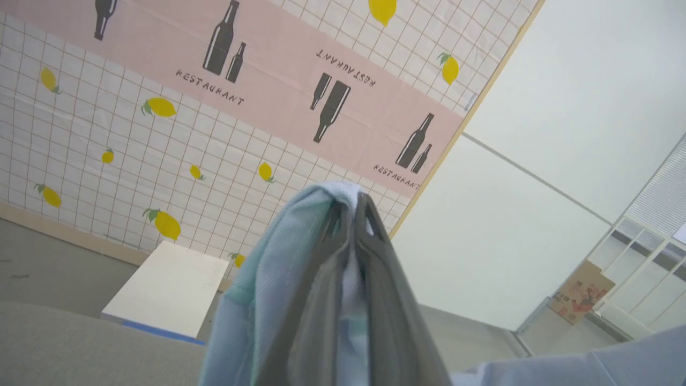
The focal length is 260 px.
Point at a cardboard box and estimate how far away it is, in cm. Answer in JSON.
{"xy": [587, 286], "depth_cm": 205.7}
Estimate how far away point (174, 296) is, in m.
0.70
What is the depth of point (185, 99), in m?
0.68
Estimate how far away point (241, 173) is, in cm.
77.4
